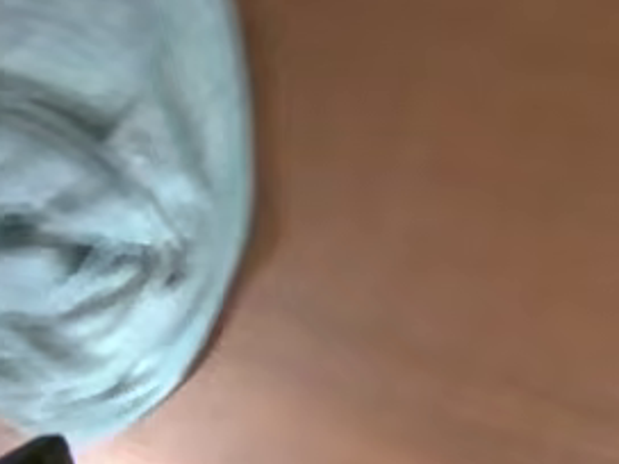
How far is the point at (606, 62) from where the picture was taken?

Measured from the camera, the point at (606, 62) is 9.8 inches away.

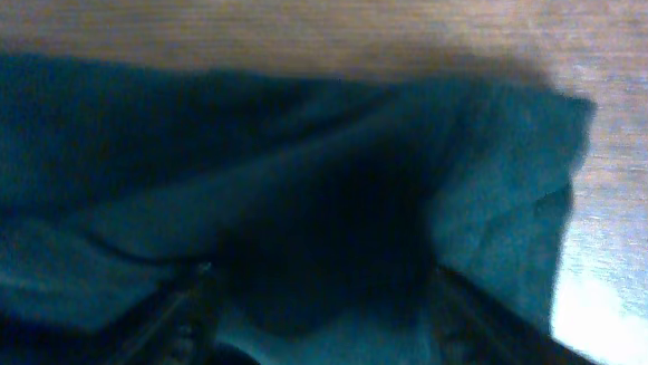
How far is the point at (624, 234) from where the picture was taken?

Measured from the camera, the point at (624, 234) is 3.9 inches away.

